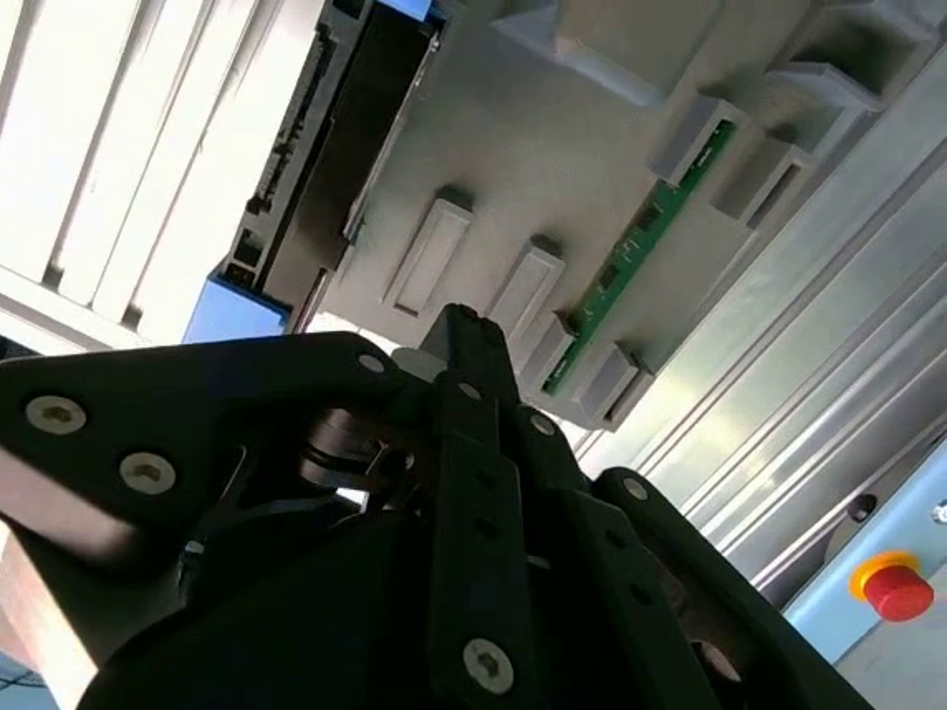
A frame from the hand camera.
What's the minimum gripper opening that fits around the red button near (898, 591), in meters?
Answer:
0.026 m
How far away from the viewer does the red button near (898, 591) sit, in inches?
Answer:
13.1 in
